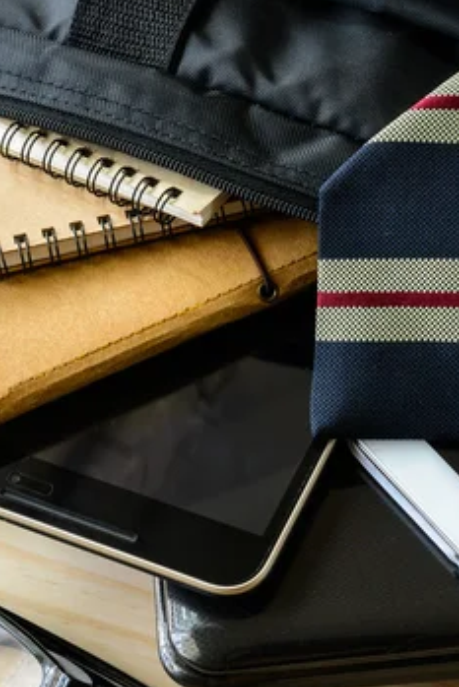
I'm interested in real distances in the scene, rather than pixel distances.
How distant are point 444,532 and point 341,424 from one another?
6cm

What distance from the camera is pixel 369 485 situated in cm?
57

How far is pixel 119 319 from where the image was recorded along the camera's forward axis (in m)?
0.58

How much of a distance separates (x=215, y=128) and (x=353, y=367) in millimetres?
123

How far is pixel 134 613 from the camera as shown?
60cm

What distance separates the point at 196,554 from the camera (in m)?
0.55

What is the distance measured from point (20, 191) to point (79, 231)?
0.04 metres

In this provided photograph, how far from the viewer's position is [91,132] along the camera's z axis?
0.59 metres

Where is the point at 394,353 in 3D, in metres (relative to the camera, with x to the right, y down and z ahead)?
(0.07, 0.00, 0.56)

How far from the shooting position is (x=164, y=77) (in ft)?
1.93

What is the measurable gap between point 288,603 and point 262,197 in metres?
0.18

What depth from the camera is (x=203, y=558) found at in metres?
0.55

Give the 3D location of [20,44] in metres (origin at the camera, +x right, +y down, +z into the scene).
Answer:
(-0.10, -0.14, 0.61)

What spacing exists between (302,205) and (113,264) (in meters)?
0.09

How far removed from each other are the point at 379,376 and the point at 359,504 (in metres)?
0.06

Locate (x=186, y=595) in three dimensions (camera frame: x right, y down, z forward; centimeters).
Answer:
(-2, 11, 56)

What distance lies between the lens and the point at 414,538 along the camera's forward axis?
554mm

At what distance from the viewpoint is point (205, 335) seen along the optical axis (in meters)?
0.61
